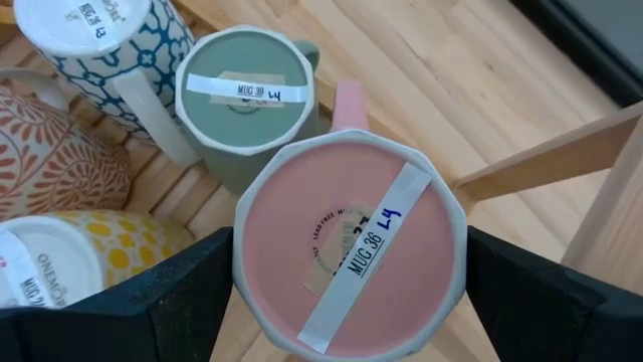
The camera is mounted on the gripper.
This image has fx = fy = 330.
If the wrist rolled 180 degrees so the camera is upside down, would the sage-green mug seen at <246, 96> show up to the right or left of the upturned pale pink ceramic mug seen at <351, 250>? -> right
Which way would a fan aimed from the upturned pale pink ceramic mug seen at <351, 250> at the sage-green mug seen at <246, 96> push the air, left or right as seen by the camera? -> left
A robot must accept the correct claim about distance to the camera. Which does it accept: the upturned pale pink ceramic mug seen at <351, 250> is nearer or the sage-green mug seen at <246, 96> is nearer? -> the upturned pale pink ceramic mug is nearer
